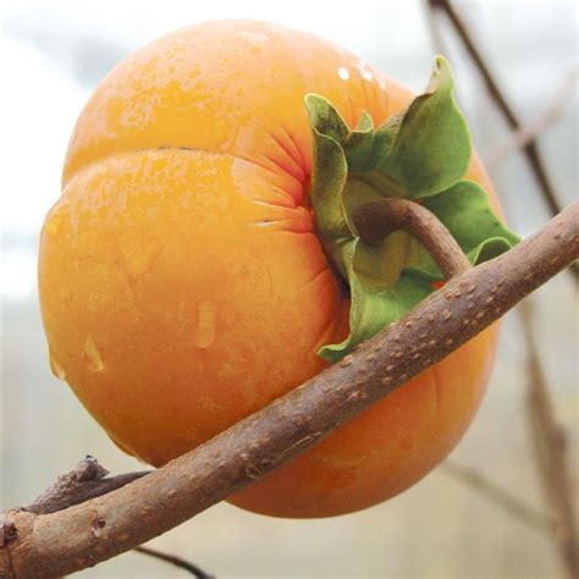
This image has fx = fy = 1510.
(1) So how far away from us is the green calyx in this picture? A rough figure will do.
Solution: 24 cm
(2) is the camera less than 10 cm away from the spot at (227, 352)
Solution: nope
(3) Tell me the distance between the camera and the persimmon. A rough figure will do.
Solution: 22 cm
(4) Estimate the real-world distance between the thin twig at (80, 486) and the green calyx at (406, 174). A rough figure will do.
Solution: 7 cm
